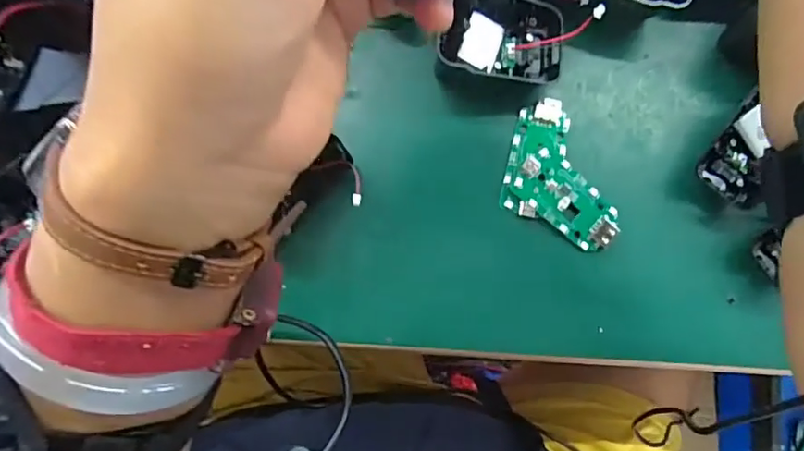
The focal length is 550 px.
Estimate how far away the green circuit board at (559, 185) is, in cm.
30.1
